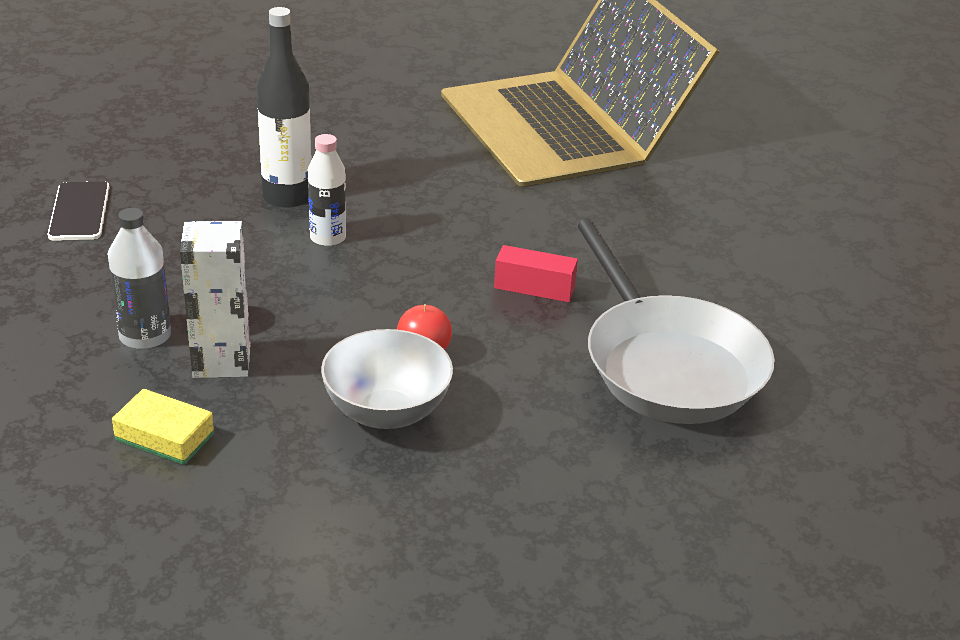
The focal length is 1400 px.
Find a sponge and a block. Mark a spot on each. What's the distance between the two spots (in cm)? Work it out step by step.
Sponge: at (163, 426), depth: about 165.8 cm
Block: at (535, 273), depth: about 194.7 cm
Offset across the image: about 49.0 cm
Depth offset = 194.7 - 165.8 = 28.9 cm
Total distance = sqrt(offset across the image^2 + depth offset^2) = sqrt(49.0^2 + 28.9^2) = 56.9 cm
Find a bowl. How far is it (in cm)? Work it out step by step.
Position in the image: (387, 377)
Edge pixels: (323, 379), (450, 379)
Apparent span = 450 - 323 = 127 px
Real span: about 15.7 cm
Distance from the camera = focal length * real span / apparent span = 1400 * 15.7 / 127 = 173.1 cm
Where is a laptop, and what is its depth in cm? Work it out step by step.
Position in the image: (591, 96)
Edge pixels: (492, 155), (701, 36)
Apparent span = sqrt((701 - 492)^2 + (155 - 36)^2) = 241 px
Real span: about 38.6 cm
Distance from the camera = focal length * real span / apparent span = 1400 * 38.6 / 241 = 224.2 cm
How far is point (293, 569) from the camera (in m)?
1.53
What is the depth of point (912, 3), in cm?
287.0
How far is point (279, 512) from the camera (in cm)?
160.0
